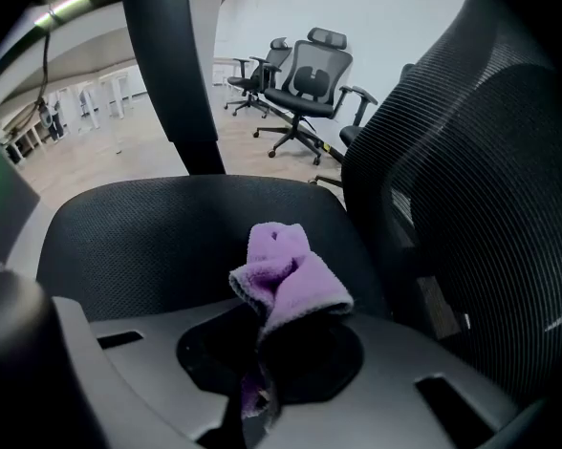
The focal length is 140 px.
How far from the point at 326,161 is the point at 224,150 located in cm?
90.1

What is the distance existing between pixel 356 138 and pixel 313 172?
39.32 inches

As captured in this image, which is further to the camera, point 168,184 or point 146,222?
point 168,184

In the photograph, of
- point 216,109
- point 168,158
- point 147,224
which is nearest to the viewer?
point 147,224

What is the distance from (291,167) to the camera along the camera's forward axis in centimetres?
106.1

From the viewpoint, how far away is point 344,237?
0.535 ft

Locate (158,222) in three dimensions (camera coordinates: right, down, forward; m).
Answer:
(-0.105, -0.002, 0.101)

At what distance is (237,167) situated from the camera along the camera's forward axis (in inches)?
36.07

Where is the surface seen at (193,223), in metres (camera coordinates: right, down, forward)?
(-0.075, -0.001, 0.112)

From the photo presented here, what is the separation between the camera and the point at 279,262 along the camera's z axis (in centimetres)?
9.8

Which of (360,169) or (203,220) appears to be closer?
(203,220)

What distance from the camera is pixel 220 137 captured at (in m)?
1.133

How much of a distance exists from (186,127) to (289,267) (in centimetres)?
16.8

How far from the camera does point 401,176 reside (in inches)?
4.46

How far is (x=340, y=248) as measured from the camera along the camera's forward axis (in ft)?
0.501

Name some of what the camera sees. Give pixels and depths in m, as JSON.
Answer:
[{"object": "purple cloth", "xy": [287, 273], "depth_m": 0.096}]

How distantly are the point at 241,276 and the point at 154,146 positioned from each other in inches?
58.17

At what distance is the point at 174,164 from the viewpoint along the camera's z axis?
806 mm
